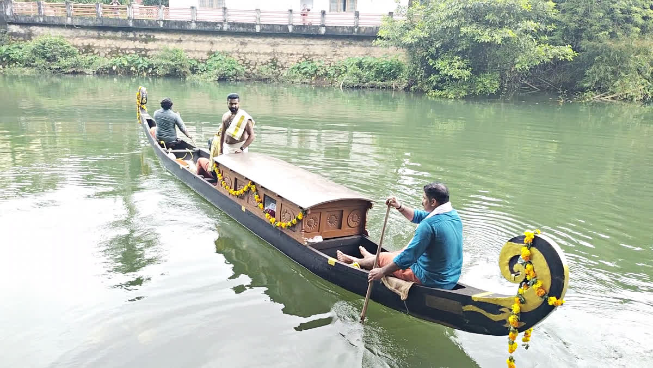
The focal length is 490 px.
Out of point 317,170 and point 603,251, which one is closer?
point 603,251

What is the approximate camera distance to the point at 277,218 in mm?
6230

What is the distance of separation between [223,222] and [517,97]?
69.1 ft

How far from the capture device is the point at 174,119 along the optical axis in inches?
404

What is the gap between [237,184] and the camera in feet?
23.7

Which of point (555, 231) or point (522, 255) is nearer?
point (522, 255)

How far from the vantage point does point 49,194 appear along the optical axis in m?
8.23

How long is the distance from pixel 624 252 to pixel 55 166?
10208 mm

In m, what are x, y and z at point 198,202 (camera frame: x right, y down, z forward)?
(-2.17, 0.32, 8.28)

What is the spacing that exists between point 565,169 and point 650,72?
17.3 metres

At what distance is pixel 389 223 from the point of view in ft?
24.8

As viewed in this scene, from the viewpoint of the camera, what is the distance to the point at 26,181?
29.0 feet

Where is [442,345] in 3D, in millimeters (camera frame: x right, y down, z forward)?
(1106, 1546, 4652)

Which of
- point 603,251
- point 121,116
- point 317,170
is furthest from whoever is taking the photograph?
point 121,116

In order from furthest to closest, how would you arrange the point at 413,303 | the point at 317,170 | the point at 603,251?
the point at 317,170 > the point at 603,251 > the point at 413,303

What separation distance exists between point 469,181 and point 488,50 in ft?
51.9

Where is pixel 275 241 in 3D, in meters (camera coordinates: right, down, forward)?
(-0.67, 0.75, 6.39)

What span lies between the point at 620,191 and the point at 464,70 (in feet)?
49.8

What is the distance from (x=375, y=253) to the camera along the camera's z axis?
582cm

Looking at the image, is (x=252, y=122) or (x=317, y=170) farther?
(x=317, y=170)

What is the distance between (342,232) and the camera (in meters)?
5.95

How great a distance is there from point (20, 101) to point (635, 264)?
1949 centimetres

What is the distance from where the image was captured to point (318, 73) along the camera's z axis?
93.3 ft
